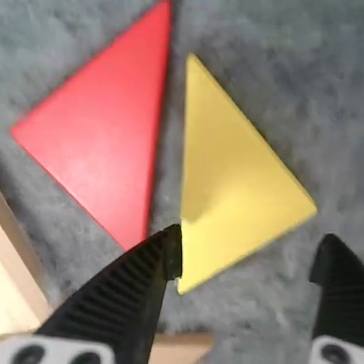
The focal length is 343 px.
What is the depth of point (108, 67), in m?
0.11
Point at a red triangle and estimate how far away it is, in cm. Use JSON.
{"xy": [102, 145], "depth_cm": 12.5}
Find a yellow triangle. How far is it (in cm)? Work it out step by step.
Position in the image: (233, 178)
Edges: (183, 174), (296, 179)
Size in the image = √((296 − 183)² + (179 − 174)²) = 113 px
Real size ≈ 4.3 cm
Distance from the camera = focal length × real size ÷ size in the image = 343 × 4.3 ÷ 113 = 13.1 cm
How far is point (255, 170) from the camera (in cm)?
12.8
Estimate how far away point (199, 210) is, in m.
0.14
